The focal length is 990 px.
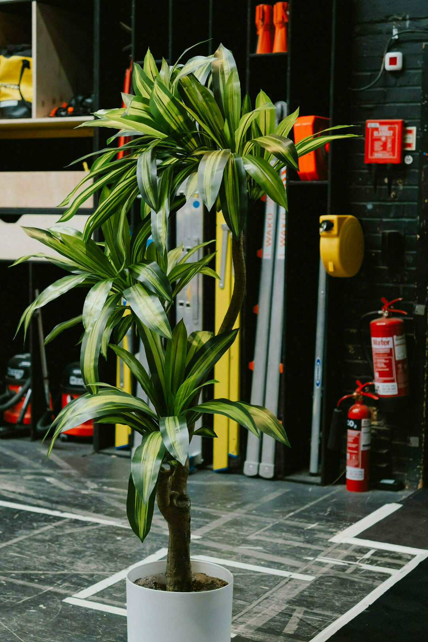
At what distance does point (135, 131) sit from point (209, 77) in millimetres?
229

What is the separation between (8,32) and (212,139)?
3.27 metres

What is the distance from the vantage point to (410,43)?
14.4 feet

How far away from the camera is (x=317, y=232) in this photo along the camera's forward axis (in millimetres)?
4663

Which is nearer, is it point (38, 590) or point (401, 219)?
point (38, 590)

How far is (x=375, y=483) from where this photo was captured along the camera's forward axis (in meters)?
4.54

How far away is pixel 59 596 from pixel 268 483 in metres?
1.60

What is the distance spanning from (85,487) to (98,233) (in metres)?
1.42

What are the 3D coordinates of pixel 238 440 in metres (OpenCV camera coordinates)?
(0.12, 0.57, 4.75)

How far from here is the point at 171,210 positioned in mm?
2496

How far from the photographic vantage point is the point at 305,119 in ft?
14.1

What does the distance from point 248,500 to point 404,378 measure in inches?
34.5

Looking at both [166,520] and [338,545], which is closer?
[166,520]

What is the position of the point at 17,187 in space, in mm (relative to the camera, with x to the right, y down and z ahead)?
(-1027, -697, 5106)

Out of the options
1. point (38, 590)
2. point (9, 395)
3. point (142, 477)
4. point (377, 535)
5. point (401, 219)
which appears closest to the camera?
point (142, 477)

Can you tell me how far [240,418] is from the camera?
7.97 feet

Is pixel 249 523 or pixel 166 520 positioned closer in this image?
pixel 166 520

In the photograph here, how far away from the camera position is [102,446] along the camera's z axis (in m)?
5.10

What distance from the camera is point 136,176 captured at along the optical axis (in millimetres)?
2371

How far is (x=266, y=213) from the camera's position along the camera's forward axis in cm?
457

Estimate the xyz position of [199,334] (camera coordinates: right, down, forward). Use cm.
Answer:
(-4, 4, 259)

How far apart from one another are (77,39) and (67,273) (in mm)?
1351

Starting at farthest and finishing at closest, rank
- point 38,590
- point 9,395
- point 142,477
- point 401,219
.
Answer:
point 9,395
point 401,219
point 38,590
point 142,477
